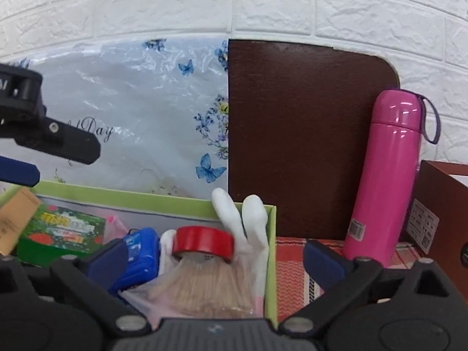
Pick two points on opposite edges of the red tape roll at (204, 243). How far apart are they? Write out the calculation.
Real size: about 4.1 cm
Edges: (174, 238), (233, 246)
Apparent size = sqrt((233 - 174)^2 + (246 - 238)^2) = 60 px
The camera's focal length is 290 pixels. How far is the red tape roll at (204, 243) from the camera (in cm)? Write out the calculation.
Distance = focal length * real size / apparent size = 290 * 4.1 / 60 = 19.8 cm
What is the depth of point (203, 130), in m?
0.344
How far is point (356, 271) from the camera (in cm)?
7.9
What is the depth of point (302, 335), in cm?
5.3
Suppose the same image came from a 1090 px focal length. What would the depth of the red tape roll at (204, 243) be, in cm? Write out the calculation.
Distance = focal length * real size / apparent size = 1090 * 4.1 / 60 = 74.5 cm
